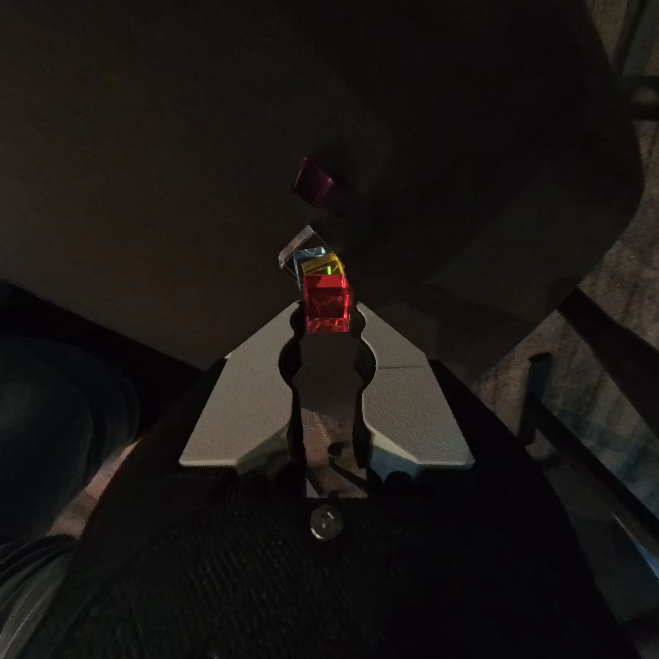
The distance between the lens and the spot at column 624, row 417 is 135cm.
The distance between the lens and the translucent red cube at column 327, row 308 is 15cm.
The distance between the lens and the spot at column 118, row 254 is 23cm.
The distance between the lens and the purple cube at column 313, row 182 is 22cm.
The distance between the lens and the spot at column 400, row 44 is 19cm.
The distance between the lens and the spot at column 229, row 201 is 22cm.
